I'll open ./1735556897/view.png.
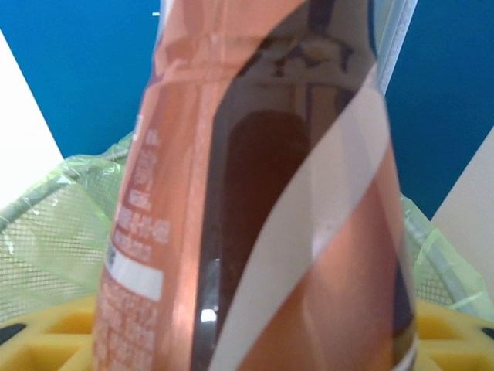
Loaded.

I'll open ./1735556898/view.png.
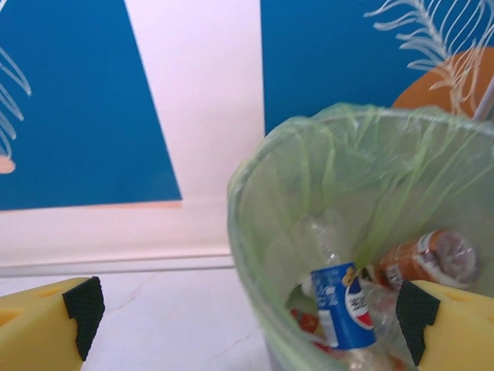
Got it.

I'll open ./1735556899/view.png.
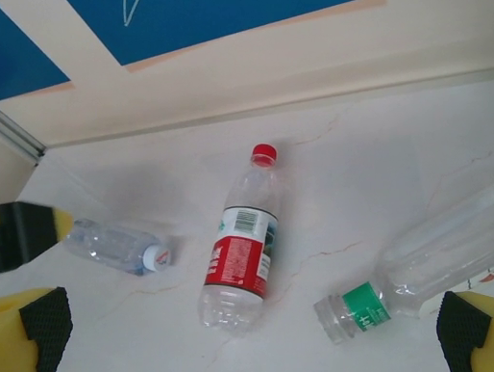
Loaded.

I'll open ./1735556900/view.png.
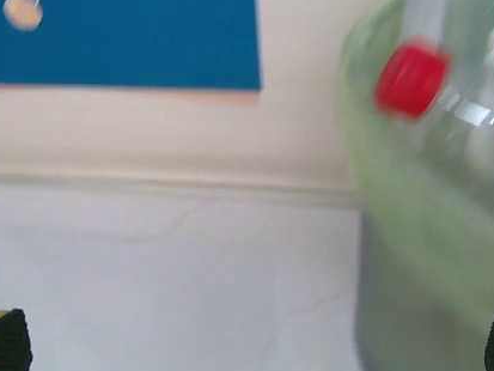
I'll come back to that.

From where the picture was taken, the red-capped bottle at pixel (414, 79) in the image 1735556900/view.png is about 19.5 cm away.
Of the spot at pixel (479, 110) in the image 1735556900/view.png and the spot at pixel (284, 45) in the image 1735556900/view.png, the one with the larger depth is the spot at pixel (284, 45) in the image 1735556900/view.png.
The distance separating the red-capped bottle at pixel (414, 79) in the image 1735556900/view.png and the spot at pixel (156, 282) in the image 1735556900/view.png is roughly 35.4 cm.
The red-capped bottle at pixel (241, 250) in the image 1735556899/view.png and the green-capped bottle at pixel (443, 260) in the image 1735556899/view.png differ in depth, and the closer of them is the green-capped bottle.
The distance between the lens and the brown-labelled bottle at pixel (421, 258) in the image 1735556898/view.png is 31.0 cm.
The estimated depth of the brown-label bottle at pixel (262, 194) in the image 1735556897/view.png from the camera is 5.1 cm.
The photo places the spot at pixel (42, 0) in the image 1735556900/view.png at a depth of 42.9 cm.
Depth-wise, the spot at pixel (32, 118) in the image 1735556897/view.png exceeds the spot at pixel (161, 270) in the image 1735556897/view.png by 18.7 cm.
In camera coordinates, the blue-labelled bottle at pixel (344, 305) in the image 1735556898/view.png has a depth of 29.5 cm.
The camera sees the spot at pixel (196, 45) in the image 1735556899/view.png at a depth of 54.1 cm.
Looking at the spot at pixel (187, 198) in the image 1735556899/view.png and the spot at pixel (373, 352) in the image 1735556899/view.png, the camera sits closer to the spot at pixel (373, 352) in the image 1735556899/view.png.
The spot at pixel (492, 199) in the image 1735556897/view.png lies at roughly 19.3 cm from the camera.
